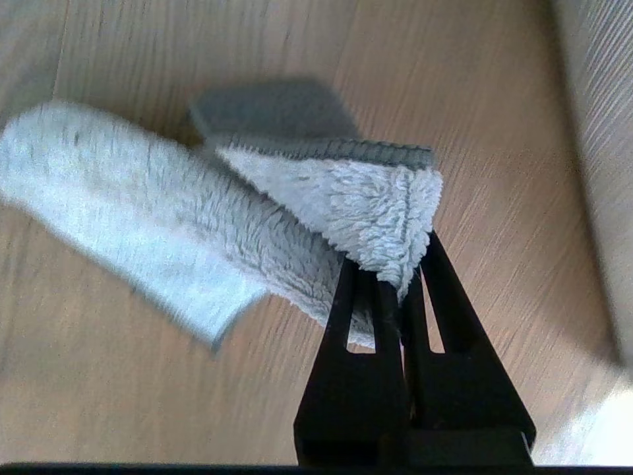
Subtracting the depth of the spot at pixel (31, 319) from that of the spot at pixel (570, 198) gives 4.7 cm.
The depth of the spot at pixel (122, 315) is 27.1 cm.
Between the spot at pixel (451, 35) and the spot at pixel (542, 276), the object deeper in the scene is the spot at pixel (542, 276).
